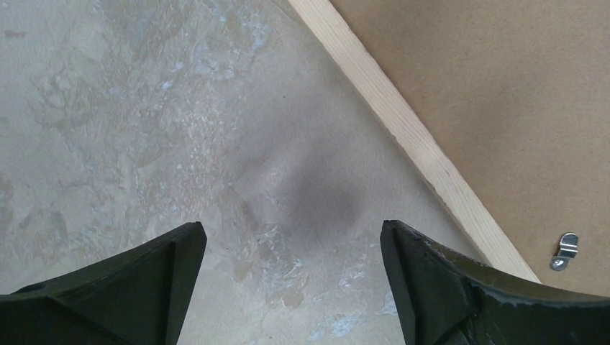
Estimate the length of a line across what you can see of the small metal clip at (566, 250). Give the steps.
Actual size ≈ 2.2 cm
Edge pixels: (558, 270), (573, 233)
Apparent size = sqrt((573 - 558)^2 + (270 - 233)^2) = 40 px
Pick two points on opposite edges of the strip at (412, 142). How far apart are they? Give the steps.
Actual size ≈ 1.5 cm
Edge pixels: (403, 149), (427, 131)
Apparent size = sqrt((427 - 403)^2 + (149 - 131)^2) = 30 px
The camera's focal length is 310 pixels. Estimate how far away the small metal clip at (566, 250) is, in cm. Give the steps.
Distance from the camera = focal length * actual size / apparent size = 310 * 2.2 / 40 = 17.1 cm
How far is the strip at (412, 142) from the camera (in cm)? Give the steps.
Distance from the camera = focal length * actual size / apparent size = 310 * 1.5 / 30 = 15.5 cm
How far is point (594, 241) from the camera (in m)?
0.162
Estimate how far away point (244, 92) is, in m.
0.168
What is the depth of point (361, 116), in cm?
16.5
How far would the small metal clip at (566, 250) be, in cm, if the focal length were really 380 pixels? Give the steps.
Distance from the camera = focal length * actual size / apparent size = 380 * 2.2 / 40 = 20.9 cm
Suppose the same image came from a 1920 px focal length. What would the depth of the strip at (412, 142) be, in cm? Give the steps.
Distance from the camera = focal length * actual size / apparent size = 1920 * 1.5 / 30 = 96.0 cm
